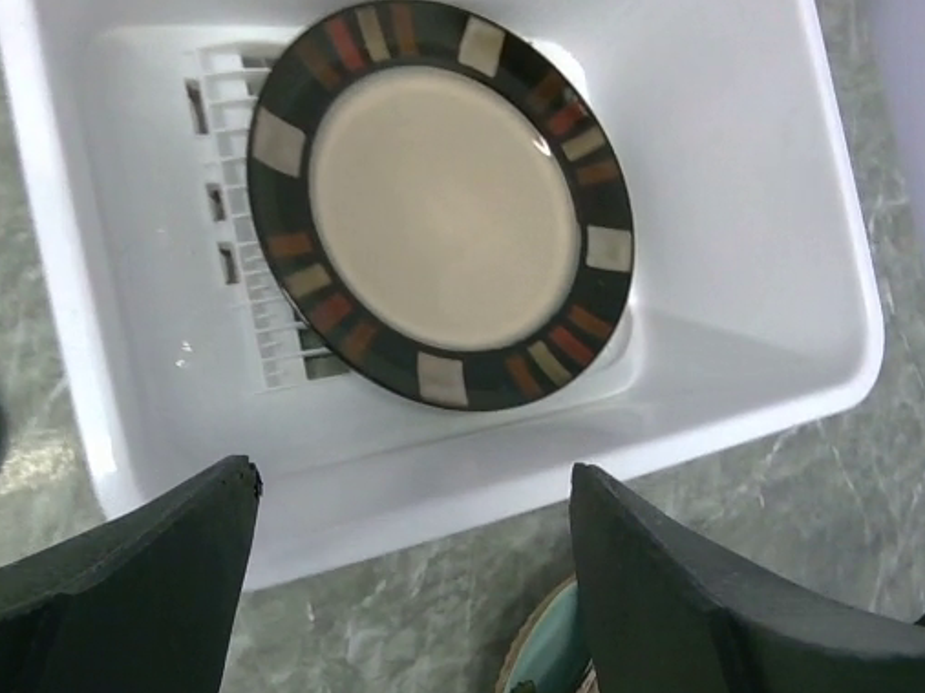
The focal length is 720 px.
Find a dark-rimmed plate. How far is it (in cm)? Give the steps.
Location: (445, 205)
Edge pixels: (299, 38), (580, 369)
Size in pixels = √((580 − 299)² + (369 − 38)²) = 434 px
Real size ≈ 22.1 cm
Distance = focal length × real size ÷ size in pixels = 720 × 22.1 ÷ 434 = 36.7 cm
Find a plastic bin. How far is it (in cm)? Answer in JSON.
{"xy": [783, 379], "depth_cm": 35.3}
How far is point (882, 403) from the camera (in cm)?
59.2
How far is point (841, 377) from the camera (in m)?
0.330
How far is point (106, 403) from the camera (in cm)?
19.6
